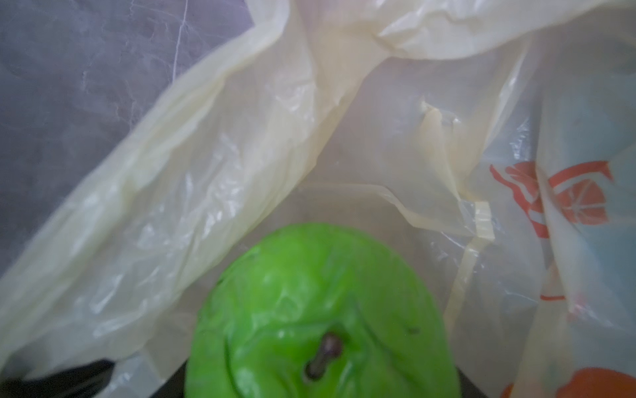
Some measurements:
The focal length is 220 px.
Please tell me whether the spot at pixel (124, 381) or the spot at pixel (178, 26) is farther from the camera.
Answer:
The spot at pixel (178, 26)
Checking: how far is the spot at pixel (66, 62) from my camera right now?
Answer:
About 17.9 centimeters
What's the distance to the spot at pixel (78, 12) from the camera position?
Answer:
About 19.3 centimeters
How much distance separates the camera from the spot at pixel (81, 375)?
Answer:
About 7.0 centimeters
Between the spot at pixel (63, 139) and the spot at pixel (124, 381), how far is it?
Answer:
About 16.2 centimeters
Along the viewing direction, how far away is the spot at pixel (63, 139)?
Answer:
About 16.2 centimeters
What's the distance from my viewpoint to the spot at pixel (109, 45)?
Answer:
About 18.8 centimeters
